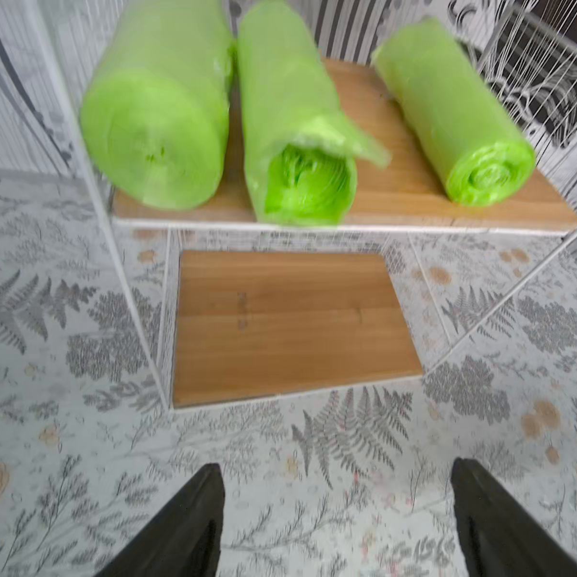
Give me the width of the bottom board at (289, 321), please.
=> 18.0 cm or so.
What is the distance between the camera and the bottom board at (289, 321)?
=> Looks like 40.0 cm.
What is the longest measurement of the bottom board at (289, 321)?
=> That's around 28.4 cm.
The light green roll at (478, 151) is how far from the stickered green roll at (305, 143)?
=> My estimate is 10.7 cm.
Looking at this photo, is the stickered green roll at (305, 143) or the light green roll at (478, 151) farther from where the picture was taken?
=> That would be the light green roll.
